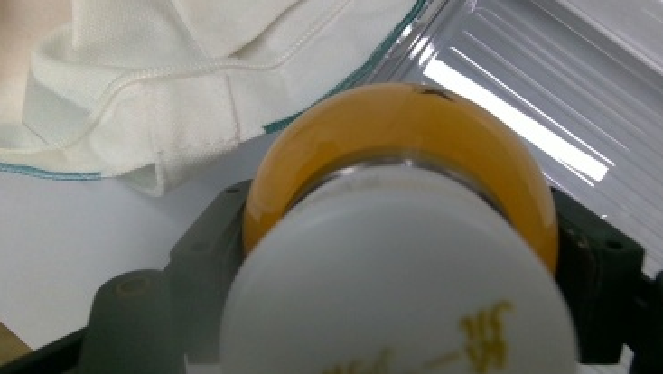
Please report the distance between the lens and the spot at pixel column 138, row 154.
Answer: Around 11.6 cm.
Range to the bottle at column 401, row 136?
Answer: Around 7.2 cm.
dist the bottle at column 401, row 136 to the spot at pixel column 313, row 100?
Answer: Around 6.7 cm.
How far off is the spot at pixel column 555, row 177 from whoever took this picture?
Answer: Around 19.9 cm.
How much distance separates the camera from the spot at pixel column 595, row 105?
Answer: Around 19.4 cm.
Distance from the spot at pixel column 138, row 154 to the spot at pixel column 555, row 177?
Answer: Around 19.2 cm.
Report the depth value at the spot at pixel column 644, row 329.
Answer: Around 6.8 cm.
